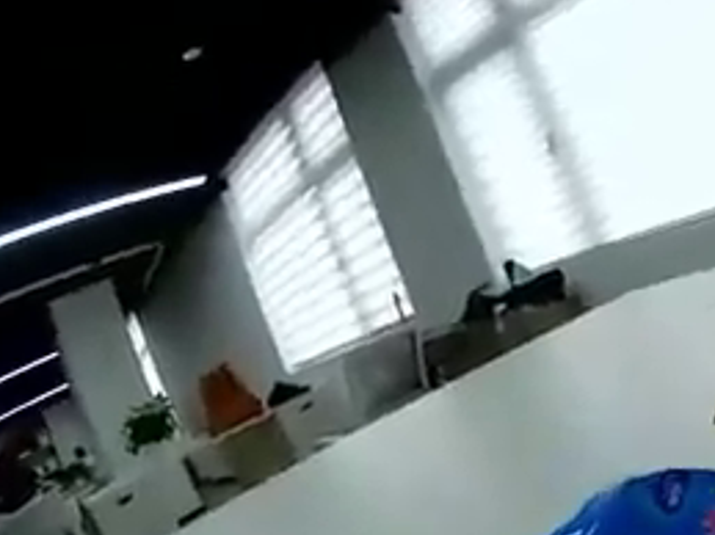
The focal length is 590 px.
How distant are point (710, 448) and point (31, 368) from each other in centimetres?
545.1

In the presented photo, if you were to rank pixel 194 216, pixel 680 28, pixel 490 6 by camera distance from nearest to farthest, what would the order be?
pixel 680 28 → pixel 490 6 → pixel 194 216

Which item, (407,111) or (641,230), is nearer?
(641,230)

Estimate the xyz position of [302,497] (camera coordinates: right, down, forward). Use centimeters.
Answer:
(-8.3, 30.0, 73.9)

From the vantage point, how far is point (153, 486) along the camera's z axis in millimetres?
2792

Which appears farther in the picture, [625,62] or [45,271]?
[45,271]

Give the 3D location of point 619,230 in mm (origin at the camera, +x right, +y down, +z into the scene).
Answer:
(1069, -188, 2267)

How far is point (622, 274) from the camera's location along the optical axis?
2235mm

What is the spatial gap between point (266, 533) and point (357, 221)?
303.3 cm

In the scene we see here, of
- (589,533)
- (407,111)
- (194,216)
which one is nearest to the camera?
(589,533)

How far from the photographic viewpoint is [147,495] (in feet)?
9.051

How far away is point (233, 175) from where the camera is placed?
475.1 cm

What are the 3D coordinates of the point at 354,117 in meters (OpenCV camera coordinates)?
(-0.053, -0.904, 3.452)

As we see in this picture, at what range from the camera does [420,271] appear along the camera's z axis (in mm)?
3185

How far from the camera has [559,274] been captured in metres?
2.323

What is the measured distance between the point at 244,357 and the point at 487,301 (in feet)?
9.545

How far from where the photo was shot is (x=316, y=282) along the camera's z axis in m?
4.049

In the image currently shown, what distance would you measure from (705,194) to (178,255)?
4754 mm

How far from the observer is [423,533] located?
42.1 centimetres

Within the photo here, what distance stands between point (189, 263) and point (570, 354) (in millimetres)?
4911

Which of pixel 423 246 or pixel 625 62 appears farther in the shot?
pixel 423 246

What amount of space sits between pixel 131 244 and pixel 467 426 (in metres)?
5.025

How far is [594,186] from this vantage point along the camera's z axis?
233.1 cm
